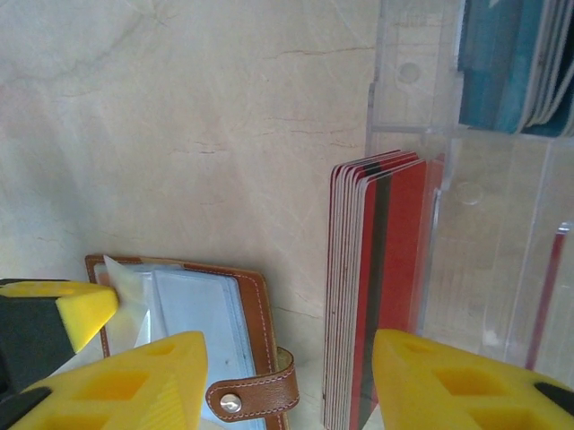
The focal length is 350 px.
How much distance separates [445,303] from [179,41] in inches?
6.65

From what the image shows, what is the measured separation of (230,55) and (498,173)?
120 mm

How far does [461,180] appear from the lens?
0.126 meters

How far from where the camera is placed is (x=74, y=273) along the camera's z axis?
271 mm

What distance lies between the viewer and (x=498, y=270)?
0.128m

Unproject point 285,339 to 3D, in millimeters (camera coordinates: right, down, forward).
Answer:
(1, 65, 185)

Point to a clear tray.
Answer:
(404,81)

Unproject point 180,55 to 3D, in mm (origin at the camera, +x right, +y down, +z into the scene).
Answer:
(-50, -79, 172)

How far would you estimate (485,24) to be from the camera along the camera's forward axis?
10.4cm

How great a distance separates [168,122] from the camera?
18.6cm

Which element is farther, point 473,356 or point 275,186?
point 275,186

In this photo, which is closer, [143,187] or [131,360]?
[131,360]

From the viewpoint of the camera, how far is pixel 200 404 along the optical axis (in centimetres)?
8.9

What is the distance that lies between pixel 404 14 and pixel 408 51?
0.040 feet

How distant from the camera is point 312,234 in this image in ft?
0.530

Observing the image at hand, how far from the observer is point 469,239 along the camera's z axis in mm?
130

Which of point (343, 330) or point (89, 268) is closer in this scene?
point (343, 330)

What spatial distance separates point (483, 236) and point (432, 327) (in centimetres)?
4.4
